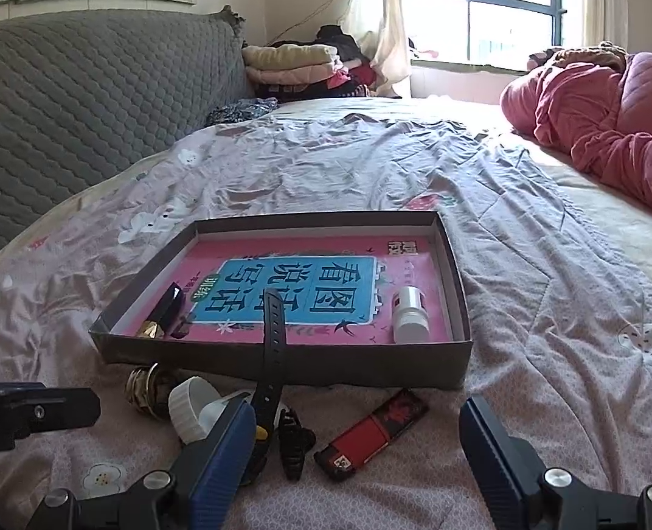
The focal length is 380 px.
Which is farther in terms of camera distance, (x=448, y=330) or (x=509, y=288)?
(x=509, y=288)

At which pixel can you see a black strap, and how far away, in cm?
[273, 344], 22.4 cm

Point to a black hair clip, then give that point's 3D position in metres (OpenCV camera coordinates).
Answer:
[294,444], at (-0.020, 0.104, 0.201)

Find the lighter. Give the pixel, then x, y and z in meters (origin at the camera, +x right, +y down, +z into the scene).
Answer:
[371, 435], at (0.027, 0.103, 0.210)

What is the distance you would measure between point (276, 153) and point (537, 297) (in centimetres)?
64.8

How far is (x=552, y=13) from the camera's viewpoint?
2501mm

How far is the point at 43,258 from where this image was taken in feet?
1.561

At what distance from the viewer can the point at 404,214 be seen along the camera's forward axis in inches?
16.55

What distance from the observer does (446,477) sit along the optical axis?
17.7 cm

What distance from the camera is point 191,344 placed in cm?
24.9

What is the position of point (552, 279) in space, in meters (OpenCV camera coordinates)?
(0.231, 0.010, 0.333)

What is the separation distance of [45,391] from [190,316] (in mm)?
208

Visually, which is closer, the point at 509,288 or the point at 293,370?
the point at 293,370

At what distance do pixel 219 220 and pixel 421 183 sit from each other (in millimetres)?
332

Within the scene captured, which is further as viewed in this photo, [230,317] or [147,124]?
[147,124]

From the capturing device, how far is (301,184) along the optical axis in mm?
631

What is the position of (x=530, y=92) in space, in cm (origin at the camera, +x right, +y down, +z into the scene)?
(59.0, -53.8, 91.2)

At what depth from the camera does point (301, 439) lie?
0.666 feet

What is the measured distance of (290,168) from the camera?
713mm

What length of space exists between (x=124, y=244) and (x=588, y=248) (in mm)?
627
